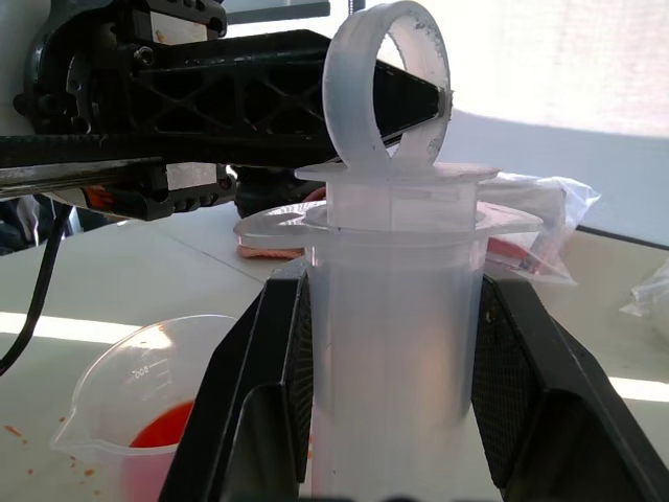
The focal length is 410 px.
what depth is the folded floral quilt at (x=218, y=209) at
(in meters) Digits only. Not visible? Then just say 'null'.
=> null
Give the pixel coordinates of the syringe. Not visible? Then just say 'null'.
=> (x=392, y=344)
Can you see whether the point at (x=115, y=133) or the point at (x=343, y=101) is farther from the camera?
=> point at (x=115, y=133)
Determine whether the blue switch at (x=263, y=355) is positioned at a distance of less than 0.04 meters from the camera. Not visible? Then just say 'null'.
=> null
